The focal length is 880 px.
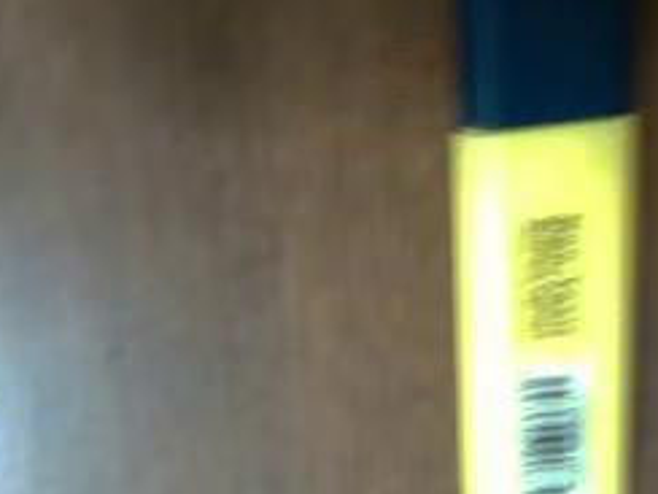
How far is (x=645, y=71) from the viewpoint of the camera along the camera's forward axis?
0.152 m

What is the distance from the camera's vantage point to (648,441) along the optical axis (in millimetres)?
172

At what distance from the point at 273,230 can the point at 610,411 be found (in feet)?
0.201

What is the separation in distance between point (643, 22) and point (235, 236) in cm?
7.3

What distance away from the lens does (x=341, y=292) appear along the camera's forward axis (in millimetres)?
158

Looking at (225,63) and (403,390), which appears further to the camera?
(403,390)

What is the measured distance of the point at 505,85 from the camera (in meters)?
0.133

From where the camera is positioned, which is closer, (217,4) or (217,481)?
(217,4)

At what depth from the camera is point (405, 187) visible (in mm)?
154

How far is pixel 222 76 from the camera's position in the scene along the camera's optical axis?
14.5 centimetres

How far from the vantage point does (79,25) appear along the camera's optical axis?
139 mm

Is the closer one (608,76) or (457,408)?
(608,76)

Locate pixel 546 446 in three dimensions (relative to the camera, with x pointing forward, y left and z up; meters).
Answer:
(0.153, -0.034, -0.033)

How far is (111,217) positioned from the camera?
0.149 meters

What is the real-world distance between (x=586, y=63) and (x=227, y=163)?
5.6 centimetres

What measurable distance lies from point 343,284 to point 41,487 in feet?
0.231

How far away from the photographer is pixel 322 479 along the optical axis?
0.168 meters

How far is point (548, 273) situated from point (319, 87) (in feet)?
0.151

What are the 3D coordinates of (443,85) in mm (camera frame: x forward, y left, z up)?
(149, -18, 26)

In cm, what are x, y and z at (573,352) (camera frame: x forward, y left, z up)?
(14.8, -3.7, -1.6)
